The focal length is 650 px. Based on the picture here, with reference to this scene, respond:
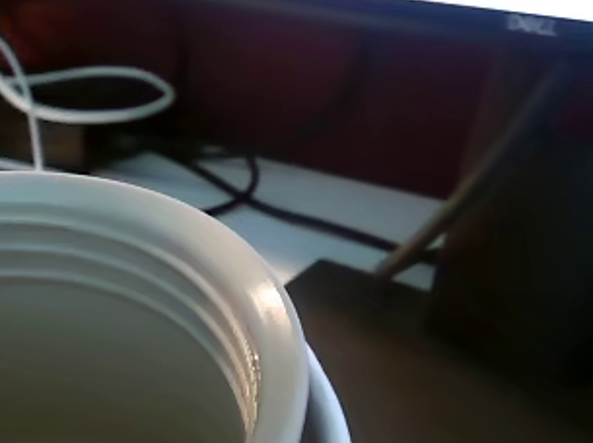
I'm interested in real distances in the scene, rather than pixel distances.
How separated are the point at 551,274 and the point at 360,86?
12.65 inches

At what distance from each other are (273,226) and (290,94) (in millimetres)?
176

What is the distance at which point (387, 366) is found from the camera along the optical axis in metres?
0.305

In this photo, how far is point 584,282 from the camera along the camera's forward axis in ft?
0.951

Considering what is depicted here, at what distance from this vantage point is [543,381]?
0.993 ft

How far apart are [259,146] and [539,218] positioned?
383mm

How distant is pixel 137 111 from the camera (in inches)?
21.03

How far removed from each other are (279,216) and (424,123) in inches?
6.10

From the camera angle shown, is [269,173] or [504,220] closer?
[504,220]

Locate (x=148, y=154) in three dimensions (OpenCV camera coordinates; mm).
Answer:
(-138, -63, 602)

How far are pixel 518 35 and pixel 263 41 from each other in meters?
0.415

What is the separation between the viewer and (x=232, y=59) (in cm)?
62.4

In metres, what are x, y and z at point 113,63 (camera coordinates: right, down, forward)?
(-0.192, -0.167, 0.679)

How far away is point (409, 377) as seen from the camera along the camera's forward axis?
0.975ft

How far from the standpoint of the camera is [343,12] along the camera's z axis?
0.815ft

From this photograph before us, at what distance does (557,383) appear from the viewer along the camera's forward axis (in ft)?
0.990

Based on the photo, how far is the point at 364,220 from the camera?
0.510 m

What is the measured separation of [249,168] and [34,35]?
32.2 centimetres

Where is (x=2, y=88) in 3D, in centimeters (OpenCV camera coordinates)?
(-22.3, -10.3, 47.9)

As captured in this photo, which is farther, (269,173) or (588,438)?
(269,173)
